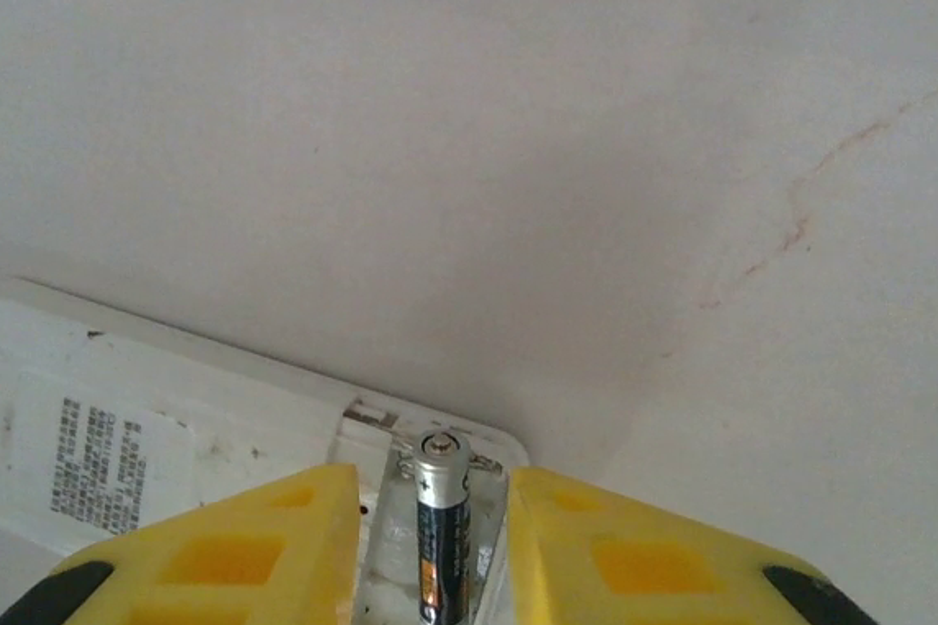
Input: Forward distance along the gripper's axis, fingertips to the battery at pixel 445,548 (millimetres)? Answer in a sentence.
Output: For the fingertips to be even with the battery at pixel 445,548, the arm must advance 8 mm.
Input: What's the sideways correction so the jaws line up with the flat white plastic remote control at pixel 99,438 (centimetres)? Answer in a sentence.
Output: The left/right displacement of the flat white plastic remote control at pixel 99,438 relative to the tool tip is 6.6 cm to the left.
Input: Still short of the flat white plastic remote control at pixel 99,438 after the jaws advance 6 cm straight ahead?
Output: No.
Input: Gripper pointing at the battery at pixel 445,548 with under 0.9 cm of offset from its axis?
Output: No.
